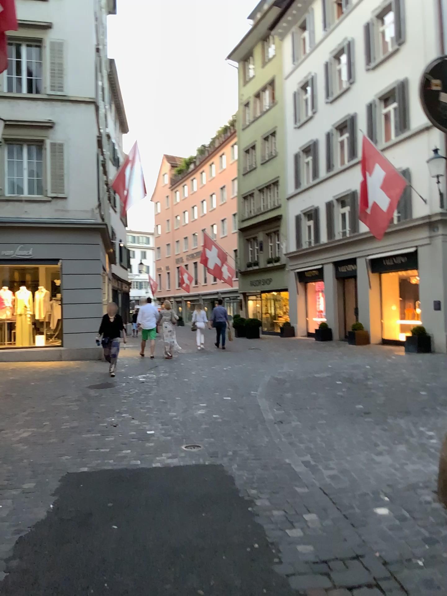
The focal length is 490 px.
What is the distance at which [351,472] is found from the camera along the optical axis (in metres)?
3.89

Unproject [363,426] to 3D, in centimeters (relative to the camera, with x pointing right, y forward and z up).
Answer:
(141, 496, -135)

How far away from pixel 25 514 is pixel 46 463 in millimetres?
1057

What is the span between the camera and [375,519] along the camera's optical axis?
3.08 metres

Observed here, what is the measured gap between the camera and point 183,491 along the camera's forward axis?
3594 mm

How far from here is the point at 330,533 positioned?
9.55ft

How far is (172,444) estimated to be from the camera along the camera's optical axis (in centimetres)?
481

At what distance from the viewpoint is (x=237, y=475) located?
3.96 m

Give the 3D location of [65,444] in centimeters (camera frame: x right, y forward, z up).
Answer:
(-152, 477, -148)

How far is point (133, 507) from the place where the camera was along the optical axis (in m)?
3.31

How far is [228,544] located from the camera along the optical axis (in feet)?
9.14

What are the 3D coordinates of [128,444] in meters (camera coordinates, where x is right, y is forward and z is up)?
(-0.92, 4.82, -1.49)

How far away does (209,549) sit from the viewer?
274cm

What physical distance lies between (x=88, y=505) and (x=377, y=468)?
2212 millimetres
